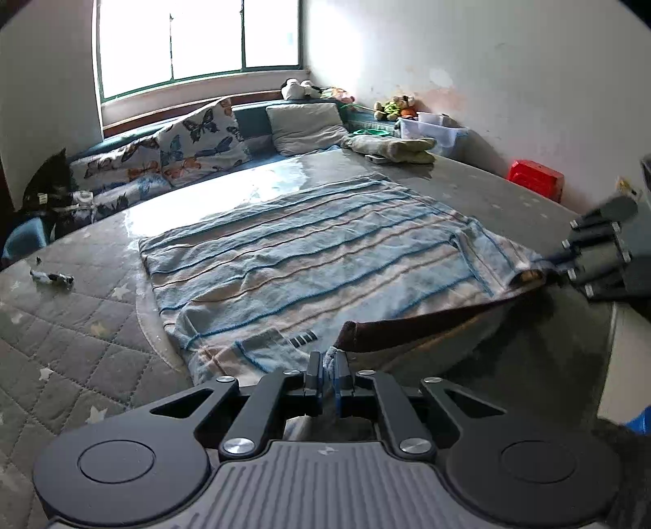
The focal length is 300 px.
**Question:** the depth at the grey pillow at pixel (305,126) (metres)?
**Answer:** 1.979 m

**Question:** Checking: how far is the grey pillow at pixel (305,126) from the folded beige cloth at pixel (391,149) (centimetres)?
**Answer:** 164.8 cm

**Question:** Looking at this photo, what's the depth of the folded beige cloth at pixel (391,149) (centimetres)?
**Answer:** 60.0 cm

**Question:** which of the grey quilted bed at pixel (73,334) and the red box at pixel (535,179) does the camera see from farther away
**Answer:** the red box

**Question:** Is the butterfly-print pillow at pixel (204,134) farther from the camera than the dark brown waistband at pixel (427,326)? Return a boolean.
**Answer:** true

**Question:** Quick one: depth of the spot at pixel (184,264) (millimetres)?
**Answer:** 309 mm

